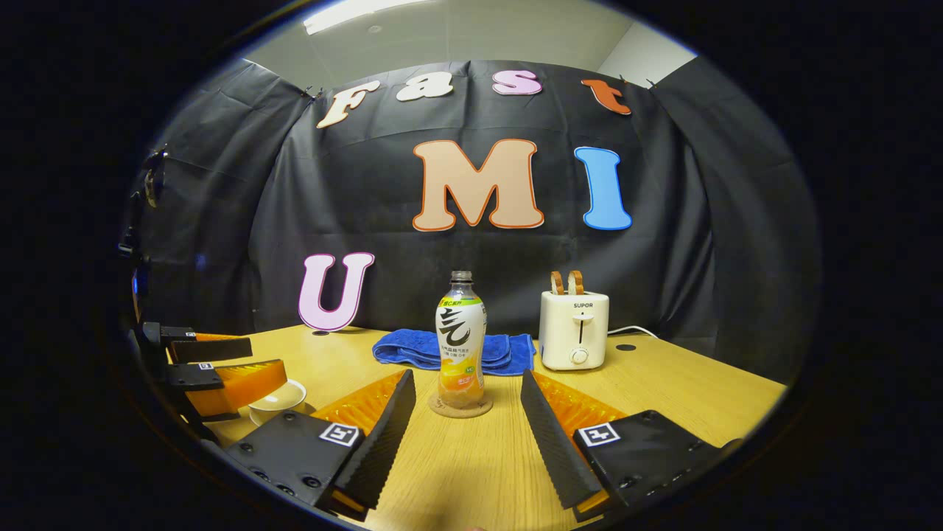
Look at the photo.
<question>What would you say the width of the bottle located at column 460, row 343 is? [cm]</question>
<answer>Close to 5.7 centimeters.</answer>
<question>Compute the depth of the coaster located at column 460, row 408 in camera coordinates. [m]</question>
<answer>Roughly 0.282 meters.</answer>
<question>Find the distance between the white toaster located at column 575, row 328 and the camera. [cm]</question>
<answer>Approximately 39.2 centimeters.</answer>
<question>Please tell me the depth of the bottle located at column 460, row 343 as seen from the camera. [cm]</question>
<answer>It's 27.0 centimeters away.</answer>
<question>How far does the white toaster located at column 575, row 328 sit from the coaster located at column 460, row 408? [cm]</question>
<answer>That's roughly 25.3 centimeters.</answer>
